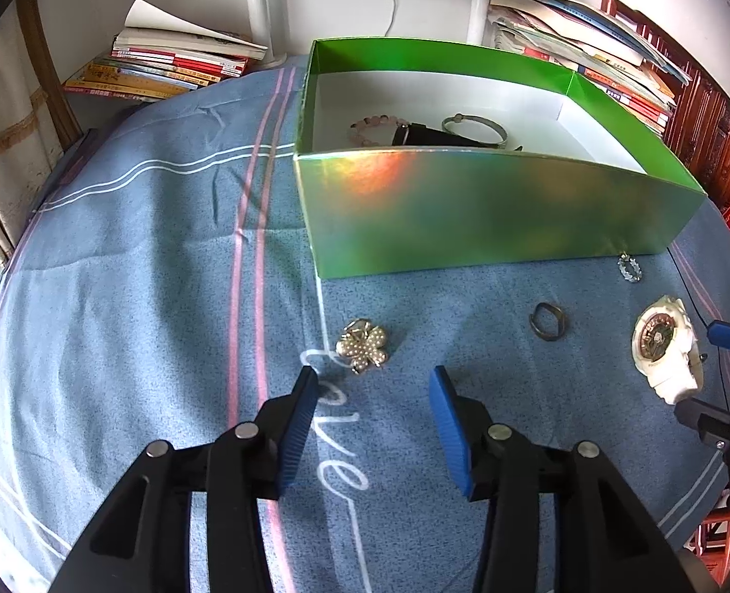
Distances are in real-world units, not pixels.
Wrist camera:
Report the point-to-point distance between pixel [169, 126] and pixel [269, 60].
Answer:
~8.4 in
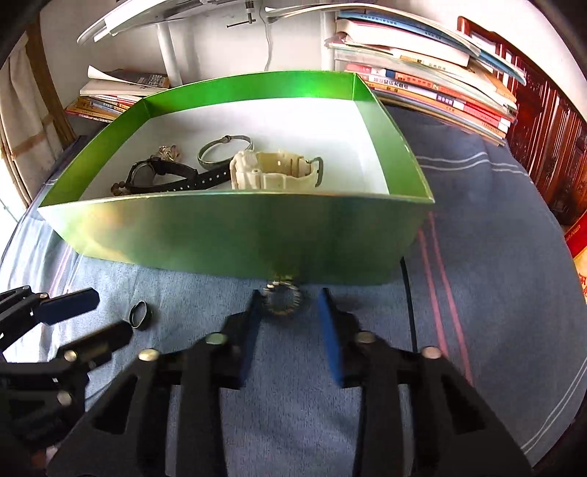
Report the point-to-point distance between pixel [386, 149] and pixel [134, 328].
Answer:
~8.1 in
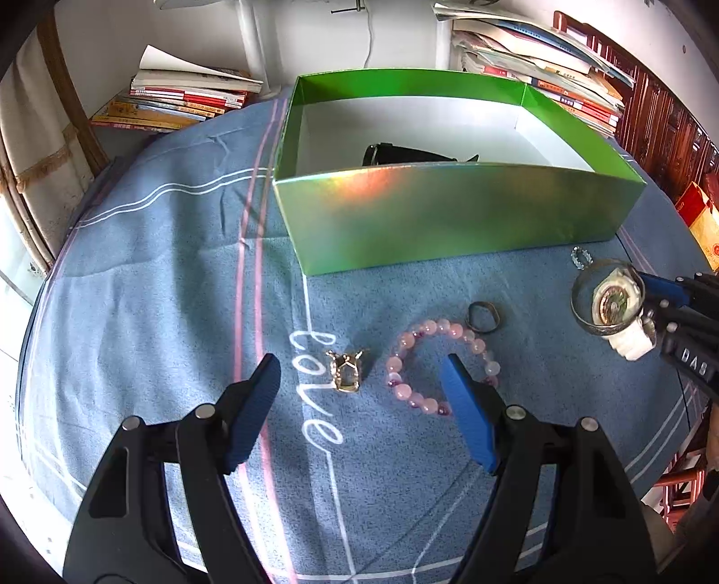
Report the point-to-point distance between pixel [267, 127] and pixel [513, 77].
Answer:
~15.3 in
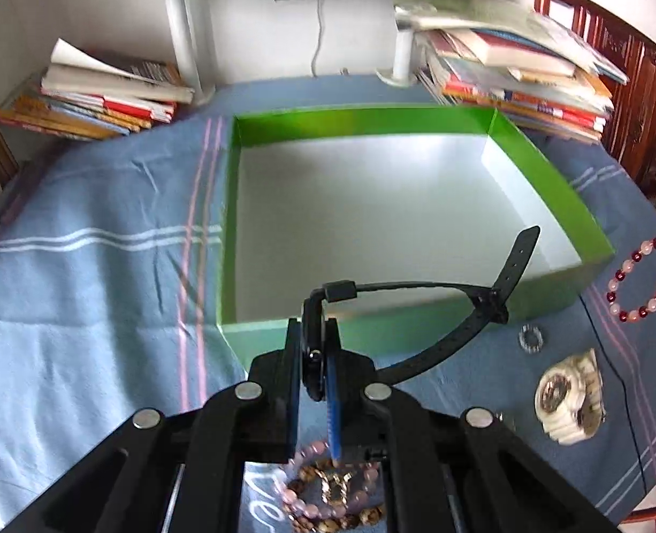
Report the point-to-point distance between pixel [524, 67] and pixel [411, 92].
Answer:
~8.1 in
